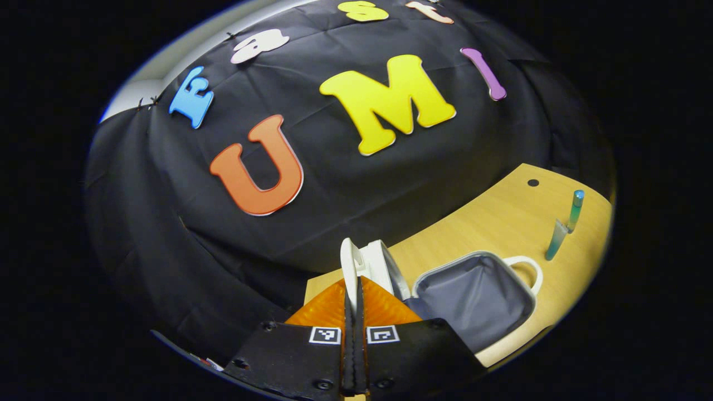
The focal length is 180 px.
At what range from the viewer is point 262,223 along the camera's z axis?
50.1 cm

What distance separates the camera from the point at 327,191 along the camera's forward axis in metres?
0.488

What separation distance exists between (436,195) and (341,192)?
11.82 inches

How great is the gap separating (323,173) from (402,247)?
0.361 meters

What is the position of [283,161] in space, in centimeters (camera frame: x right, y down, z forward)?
(-20.1, -13.1, 45.1)

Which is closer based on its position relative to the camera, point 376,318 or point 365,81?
point 376,318

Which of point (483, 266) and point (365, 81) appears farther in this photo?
point (365, 81)

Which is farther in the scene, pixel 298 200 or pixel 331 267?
pixel 331 267

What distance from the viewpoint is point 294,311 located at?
2.018 ft

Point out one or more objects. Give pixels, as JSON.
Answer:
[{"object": "white handle", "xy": [539, 279]}, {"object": "suitcase lid", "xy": [356, 262]}]

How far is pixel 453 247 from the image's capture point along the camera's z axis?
444mm

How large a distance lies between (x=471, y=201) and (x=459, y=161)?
0.633 feet

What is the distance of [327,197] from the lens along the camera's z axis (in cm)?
49.4

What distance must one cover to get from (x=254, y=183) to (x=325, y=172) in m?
0.222

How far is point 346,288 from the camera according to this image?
114 millimetres

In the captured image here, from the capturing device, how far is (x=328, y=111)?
0.412 metres

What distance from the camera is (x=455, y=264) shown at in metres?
0.329

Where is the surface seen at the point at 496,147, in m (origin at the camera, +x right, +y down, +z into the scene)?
(0.529, -0.233, 0.473)
